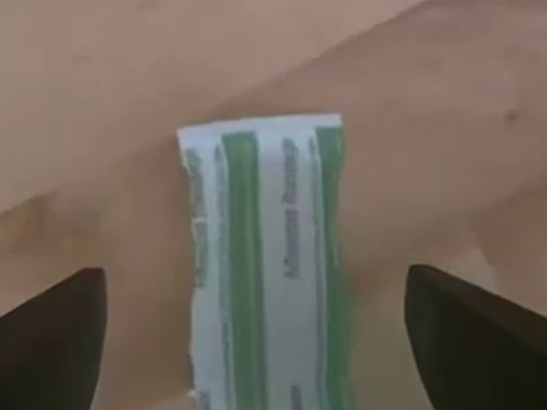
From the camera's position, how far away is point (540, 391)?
0.075 m

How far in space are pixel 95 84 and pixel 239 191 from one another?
37 millimetres

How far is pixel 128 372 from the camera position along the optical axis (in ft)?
0.399

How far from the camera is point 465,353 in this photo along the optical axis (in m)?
0.091

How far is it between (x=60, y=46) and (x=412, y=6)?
2.94 inches

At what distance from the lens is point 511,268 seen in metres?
0.133

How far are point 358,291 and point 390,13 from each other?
0.197 feet

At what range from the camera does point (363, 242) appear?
5.00 inches

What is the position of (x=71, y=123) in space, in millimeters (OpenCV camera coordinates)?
(-42, -17, 115)

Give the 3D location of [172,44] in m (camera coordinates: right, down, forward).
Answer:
(-0.021, -0.033, 0.117)

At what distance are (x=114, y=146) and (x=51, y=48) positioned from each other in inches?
0.94

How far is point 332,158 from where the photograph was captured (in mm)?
124

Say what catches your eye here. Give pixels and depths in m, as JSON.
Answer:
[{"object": "narrow white-and-green packet", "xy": [269, 295], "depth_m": 0.123}]

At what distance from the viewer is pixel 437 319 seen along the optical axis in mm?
99

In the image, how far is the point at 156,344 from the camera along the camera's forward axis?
122 mm
